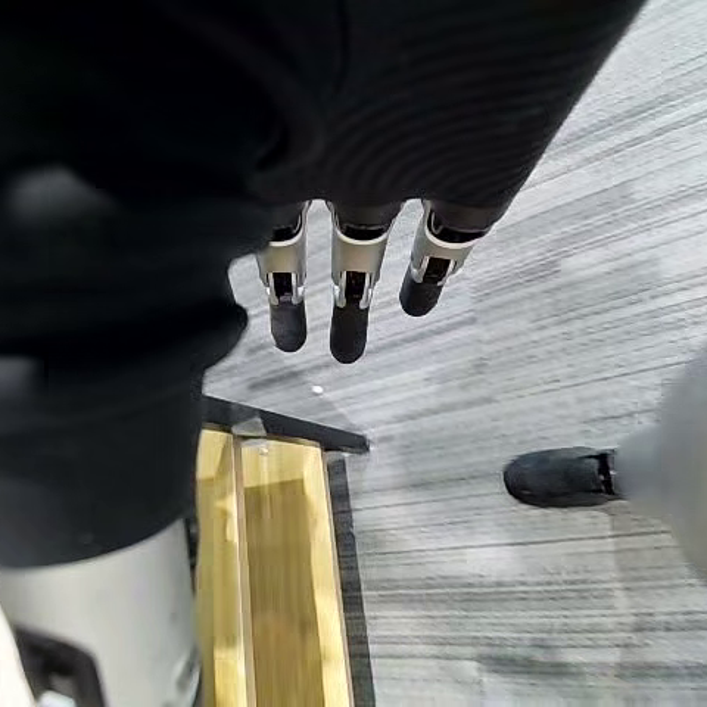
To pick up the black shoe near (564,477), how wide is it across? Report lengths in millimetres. 63
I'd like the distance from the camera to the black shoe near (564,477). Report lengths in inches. 19.1
